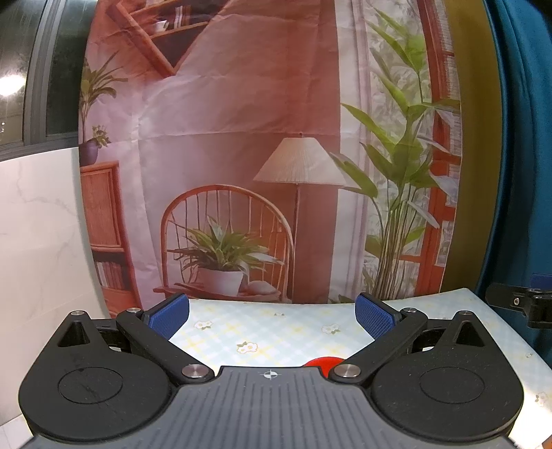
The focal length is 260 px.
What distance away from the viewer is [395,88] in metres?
0.570

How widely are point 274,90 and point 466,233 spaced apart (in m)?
0.761

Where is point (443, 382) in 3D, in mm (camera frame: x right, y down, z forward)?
(44, 38, 46)

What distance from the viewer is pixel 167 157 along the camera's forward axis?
68.2 cm

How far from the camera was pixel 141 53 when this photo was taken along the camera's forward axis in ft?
1.925

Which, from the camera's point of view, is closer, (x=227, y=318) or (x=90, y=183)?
(x=227, y=318)

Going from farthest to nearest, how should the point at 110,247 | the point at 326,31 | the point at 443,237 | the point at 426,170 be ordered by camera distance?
1. the point at 110,247
2. the point at 443,237
3. the point at 426,170
4. the point at 326,31

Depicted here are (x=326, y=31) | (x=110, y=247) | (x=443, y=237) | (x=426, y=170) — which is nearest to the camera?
(x=326, y=31)

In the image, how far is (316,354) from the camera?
502mm

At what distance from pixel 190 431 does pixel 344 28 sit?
0.812 m

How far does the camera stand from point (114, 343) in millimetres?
83

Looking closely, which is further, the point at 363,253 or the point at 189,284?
the point at 189,284

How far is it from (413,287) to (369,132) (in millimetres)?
496

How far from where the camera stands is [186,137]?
26.08 inches

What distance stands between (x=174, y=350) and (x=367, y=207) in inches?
27.01

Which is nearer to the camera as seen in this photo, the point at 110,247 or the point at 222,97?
the point at 222,97

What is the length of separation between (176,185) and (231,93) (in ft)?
0.997

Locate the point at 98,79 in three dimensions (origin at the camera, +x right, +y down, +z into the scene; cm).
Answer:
(-58.6, -52.1, 61.3)

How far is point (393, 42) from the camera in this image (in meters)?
0.524

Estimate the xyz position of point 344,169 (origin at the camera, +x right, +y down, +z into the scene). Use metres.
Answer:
(0.196, -0.168, 0.653)

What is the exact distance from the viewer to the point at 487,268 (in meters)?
0.719

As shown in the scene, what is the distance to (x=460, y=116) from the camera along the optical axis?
561 millimetres

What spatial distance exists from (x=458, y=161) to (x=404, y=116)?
221mm
